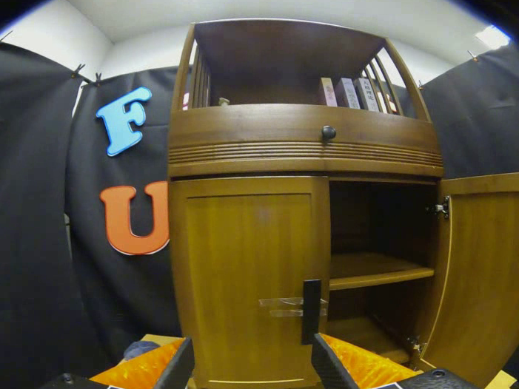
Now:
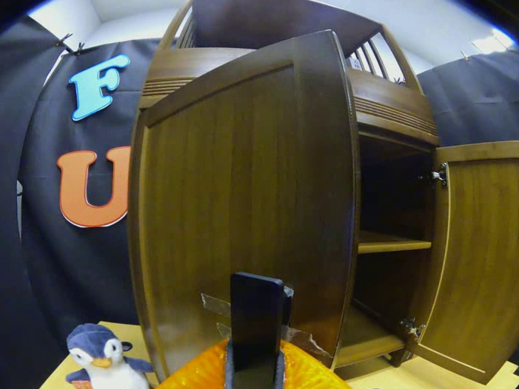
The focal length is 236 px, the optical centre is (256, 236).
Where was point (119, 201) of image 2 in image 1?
[161, 231]
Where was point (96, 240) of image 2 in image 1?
[143, 266]
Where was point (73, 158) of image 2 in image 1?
[114, 193]
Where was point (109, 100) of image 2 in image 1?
[140, 136]
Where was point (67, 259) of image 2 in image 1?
[116, 281]
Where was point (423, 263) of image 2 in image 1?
[427, 288]
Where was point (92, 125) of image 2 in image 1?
[127, 160]
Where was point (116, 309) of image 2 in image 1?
[163, 325]
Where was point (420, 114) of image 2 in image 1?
[425, 147]
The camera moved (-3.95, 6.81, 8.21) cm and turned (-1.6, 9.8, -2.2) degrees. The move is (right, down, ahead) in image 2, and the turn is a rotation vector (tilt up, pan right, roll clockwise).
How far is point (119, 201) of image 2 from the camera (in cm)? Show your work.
Same point in image 1: (161, 231)
Lens distortion: too large to triangulate
Depth ~ 63.0 cm
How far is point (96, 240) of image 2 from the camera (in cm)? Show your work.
Same point in image 1: (143, 266)
Lens distortion: too large to triangulate
Depth ~ 62.1 cm
